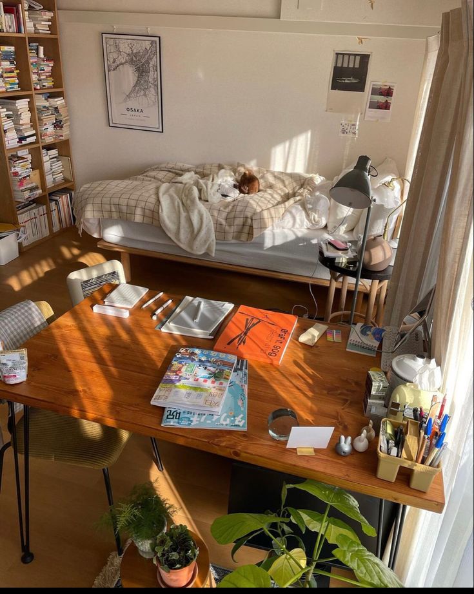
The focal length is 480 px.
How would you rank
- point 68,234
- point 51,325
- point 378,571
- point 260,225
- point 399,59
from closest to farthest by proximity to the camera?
point 378,571 → point 51,325 → point 260,225 → point 399,59 → point 68,234

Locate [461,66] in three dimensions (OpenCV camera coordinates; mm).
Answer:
(698, -717, 1486)

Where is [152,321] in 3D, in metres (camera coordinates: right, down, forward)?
(-0.33, 0.10, 1.90)

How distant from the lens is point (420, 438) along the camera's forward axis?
1.23m

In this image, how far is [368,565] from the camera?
1.11m

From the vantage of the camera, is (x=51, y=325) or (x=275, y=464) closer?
(x=275, y=464)

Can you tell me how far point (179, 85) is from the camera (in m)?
4.60

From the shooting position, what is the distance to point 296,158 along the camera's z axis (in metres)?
4.52

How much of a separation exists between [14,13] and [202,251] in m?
2.59

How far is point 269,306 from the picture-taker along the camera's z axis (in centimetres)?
355

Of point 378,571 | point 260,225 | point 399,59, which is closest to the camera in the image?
point 378,571

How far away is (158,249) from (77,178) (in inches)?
83.8

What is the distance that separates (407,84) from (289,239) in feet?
6.12

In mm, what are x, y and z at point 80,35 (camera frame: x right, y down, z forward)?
(-1528, -2555, 4660)

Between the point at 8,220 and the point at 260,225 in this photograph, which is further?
the point at 8,220

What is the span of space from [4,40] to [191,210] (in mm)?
2337

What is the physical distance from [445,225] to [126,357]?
114 cm

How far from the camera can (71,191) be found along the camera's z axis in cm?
498

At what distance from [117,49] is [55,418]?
13.2 feet

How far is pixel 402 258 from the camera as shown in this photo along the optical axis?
2.11 metres

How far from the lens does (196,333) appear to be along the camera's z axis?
1.81 meters

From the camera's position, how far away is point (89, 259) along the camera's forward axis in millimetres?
4160

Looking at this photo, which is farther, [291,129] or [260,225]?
[291,129]
